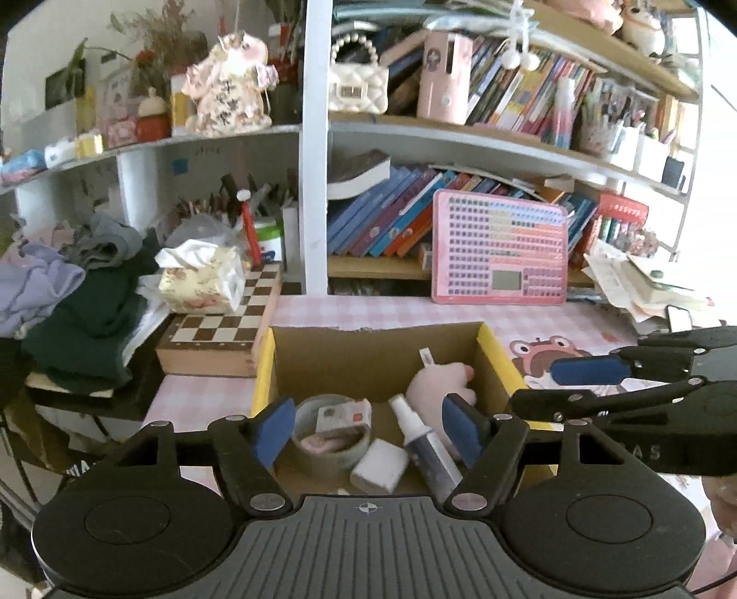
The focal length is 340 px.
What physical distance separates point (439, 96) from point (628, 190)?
30.72 inches

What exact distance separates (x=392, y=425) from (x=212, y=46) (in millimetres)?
785

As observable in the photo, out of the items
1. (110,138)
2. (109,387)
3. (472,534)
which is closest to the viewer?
(472,534)

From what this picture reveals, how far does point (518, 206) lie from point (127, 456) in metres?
0.716

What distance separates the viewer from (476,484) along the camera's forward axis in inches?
2.57

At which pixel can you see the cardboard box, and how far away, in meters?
(378, 350), 0.371 meters

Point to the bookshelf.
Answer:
(461, 138)

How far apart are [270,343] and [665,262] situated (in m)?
0.905

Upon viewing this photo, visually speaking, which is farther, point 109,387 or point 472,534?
point 109,387

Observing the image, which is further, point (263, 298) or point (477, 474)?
point (263, 298)

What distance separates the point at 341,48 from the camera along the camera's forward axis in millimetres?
451

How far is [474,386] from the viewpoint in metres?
0.378

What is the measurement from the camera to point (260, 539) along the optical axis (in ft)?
0.160

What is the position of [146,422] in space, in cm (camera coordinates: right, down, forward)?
(-28.1, 12.9, 35.4)

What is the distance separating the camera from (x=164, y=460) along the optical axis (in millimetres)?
68

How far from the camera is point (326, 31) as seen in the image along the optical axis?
0.395 metres

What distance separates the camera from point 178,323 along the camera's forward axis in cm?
45.6

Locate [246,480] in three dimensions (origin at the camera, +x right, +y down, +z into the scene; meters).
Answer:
(-0.027, 0.035, 0.067)

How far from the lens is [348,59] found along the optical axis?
46.3 centimetres
